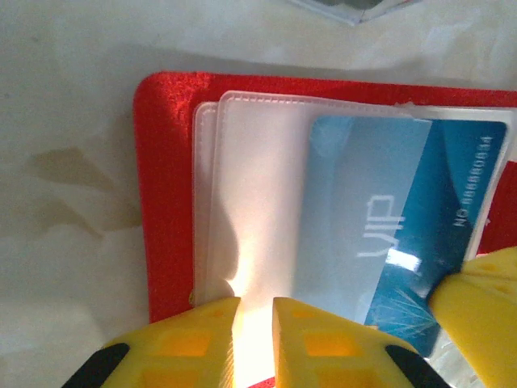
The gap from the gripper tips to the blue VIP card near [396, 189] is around 2.1 inches.
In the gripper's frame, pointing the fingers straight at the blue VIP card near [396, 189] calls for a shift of 1.5 inches right and 1.4 inches up.
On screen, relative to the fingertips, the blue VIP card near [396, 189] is higher.
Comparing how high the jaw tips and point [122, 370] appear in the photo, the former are higher.
